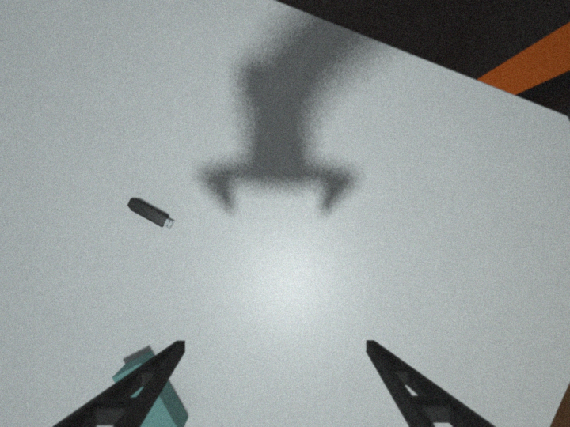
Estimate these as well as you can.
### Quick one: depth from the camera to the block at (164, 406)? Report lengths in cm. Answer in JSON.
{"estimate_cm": 27.2}

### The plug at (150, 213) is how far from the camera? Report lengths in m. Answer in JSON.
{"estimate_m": 0.279}

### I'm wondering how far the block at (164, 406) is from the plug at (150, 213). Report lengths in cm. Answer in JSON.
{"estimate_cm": 17.9}

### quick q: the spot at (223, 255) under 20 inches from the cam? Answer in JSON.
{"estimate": true}

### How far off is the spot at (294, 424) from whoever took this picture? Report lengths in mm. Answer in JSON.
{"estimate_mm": 296}

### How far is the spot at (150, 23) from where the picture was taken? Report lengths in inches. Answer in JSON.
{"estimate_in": 10.9}

